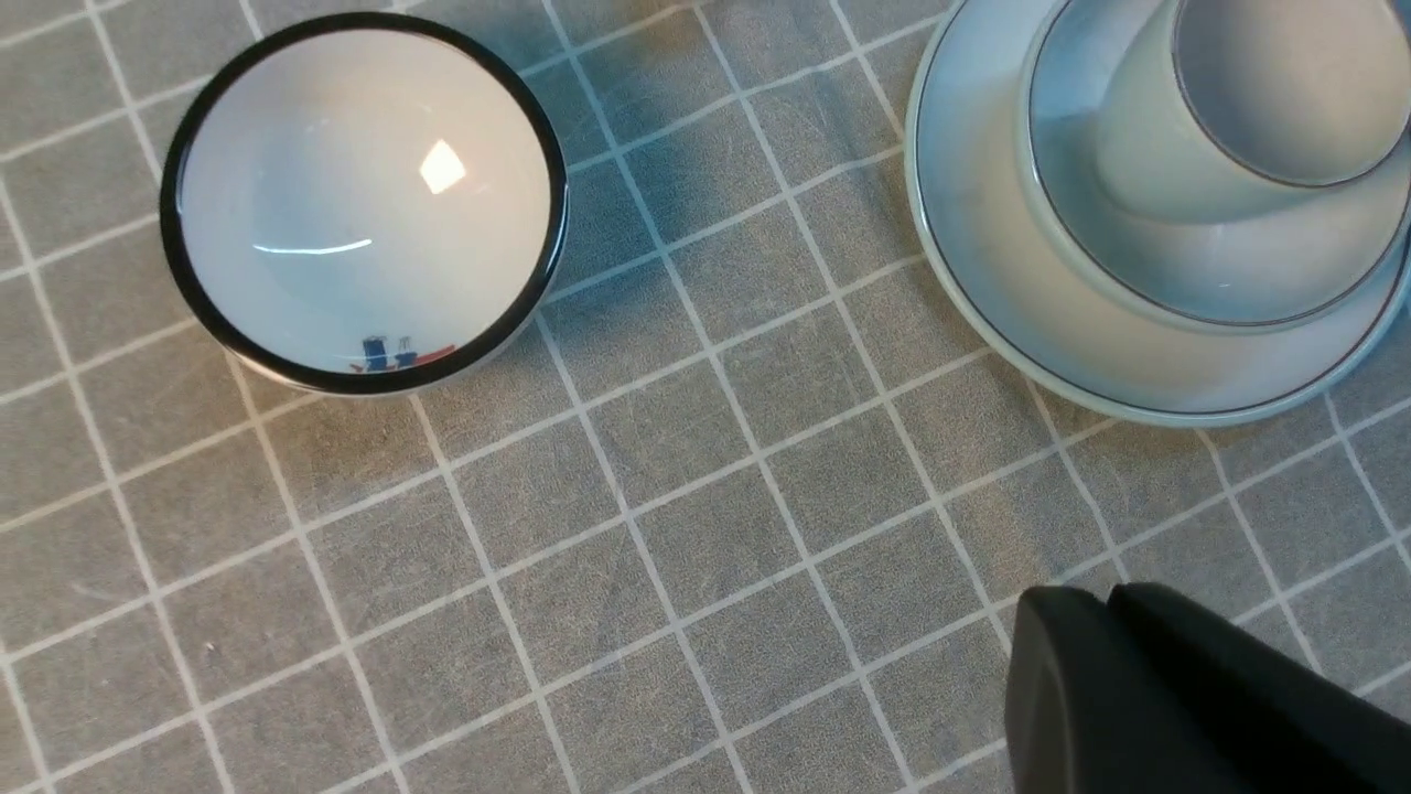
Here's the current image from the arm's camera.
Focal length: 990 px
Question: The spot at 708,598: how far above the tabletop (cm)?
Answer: 0.0

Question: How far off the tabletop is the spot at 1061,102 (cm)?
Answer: 3.6

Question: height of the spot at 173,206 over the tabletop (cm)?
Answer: 5.2

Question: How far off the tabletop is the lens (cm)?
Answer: 32.8

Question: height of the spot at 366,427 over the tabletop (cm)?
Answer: 0.0

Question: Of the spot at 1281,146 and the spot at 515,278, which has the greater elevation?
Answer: spot at 1281,146

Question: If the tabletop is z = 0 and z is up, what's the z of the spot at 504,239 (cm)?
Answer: 3.9

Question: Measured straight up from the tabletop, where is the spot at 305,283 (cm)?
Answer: 3.2

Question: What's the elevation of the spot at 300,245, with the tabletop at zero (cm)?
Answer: 2.9

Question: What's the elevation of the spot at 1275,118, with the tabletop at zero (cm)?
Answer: 7.5

